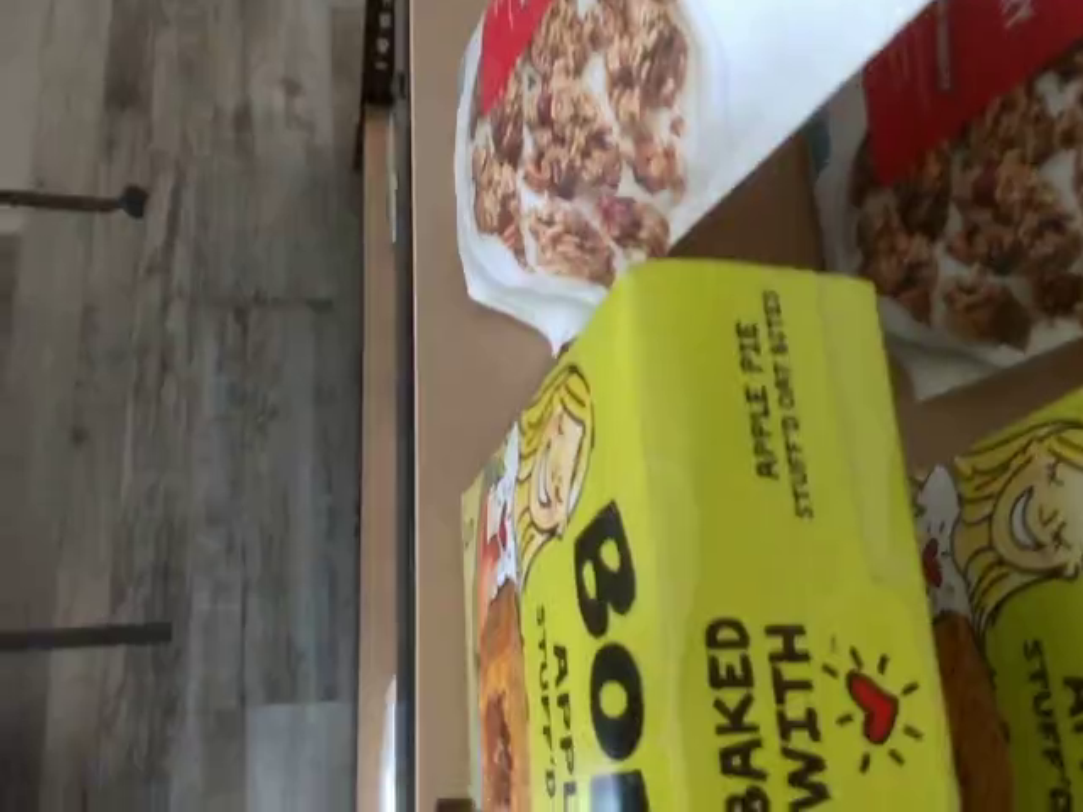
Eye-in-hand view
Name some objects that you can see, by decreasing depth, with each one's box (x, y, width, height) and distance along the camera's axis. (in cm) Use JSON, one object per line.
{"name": "white granola bag", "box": [811, 0, 272, 398], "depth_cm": 30.4}
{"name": "white granola bag", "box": [454, 0, 472, 350], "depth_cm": 25.4}
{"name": "yellow snack box", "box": [915, 391, 168, 419], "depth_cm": 24.1}
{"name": "yellow snack box", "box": [462, 261, 496, 551], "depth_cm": 15.6}

